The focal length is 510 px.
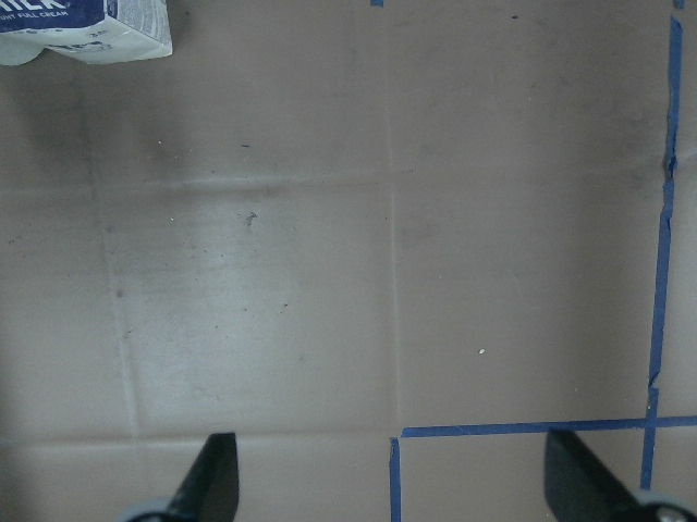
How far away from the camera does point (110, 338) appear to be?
46.4 centimetres

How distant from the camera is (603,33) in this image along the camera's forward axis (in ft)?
1.314

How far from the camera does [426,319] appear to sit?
0.452 metres

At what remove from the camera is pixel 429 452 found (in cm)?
47.9

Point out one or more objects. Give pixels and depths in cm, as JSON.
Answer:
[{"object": "milk", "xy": [87, 27], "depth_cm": 31.3}]

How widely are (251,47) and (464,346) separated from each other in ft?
1.031

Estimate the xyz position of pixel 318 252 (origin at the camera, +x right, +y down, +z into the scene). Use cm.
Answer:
(-2.7, -0.9, 44.3)

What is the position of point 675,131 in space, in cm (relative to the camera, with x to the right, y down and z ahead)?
(26.8, -10.9, 41.4)

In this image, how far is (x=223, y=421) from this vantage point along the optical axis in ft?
1.566

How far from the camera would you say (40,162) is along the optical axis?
17.07 inches

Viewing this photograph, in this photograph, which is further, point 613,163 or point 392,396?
point 392,396

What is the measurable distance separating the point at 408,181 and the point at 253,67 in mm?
158

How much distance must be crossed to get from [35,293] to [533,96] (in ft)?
1.531

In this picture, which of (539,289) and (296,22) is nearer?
(296,22)

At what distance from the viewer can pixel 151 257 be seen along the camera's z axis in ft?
1.468

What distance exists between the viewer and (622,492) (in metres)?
0.111

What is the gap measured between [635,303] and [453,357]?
6.53 inches

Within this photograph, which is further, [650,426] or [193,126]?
[650,426]
